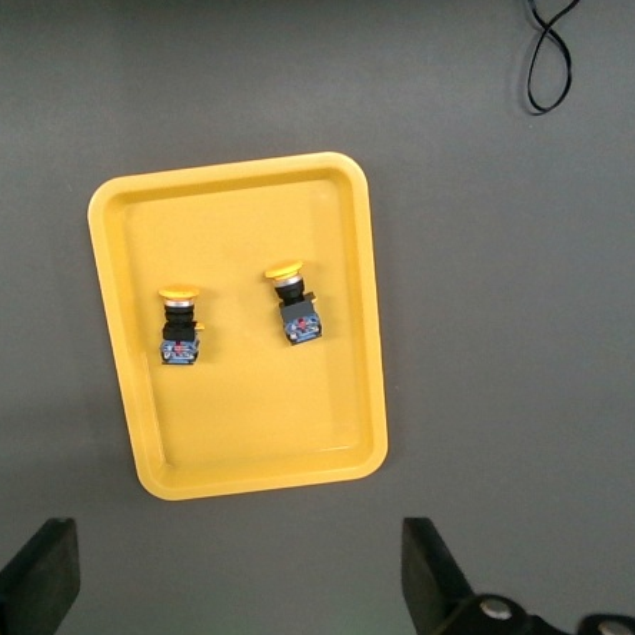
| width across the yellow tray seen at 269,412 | 0.27 m |
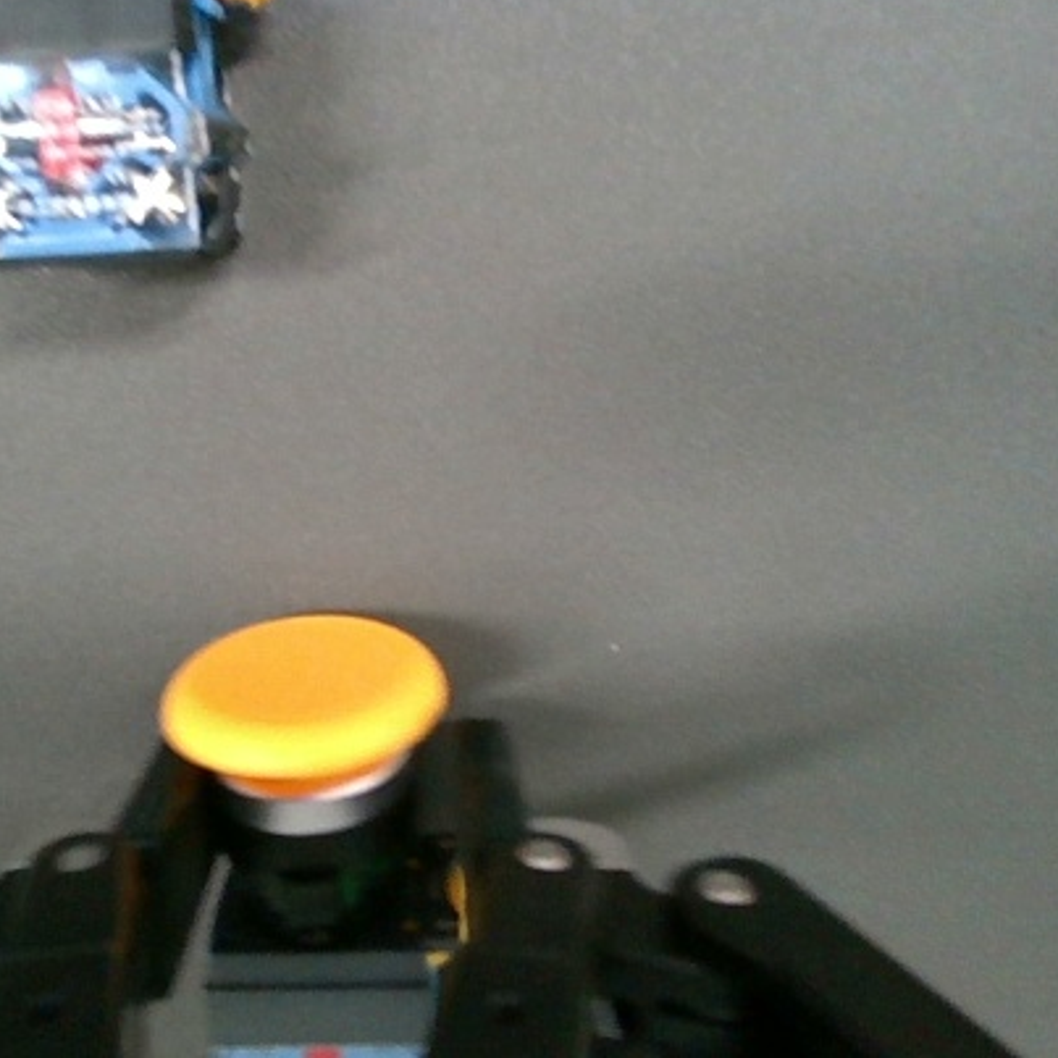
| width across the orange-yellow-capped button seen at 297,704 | 0.04 m |
